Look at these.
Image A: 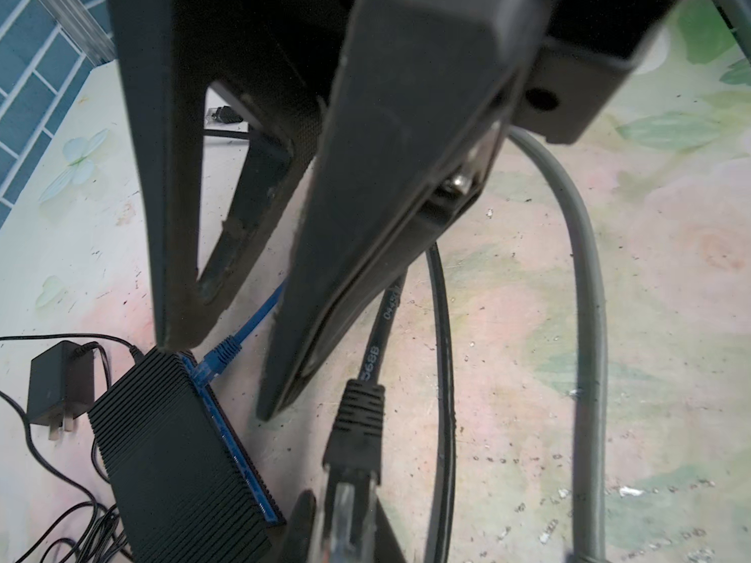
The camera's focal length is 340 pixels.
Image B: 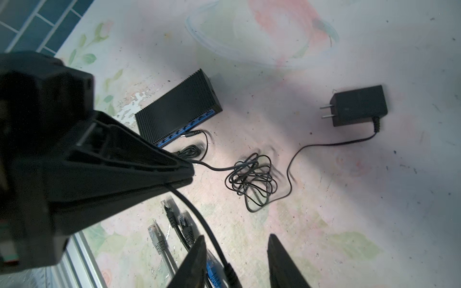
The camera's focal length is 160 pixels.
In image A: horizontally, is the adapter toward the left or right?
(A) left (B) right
(A)

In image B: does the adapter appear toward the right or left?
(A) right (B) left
(A)

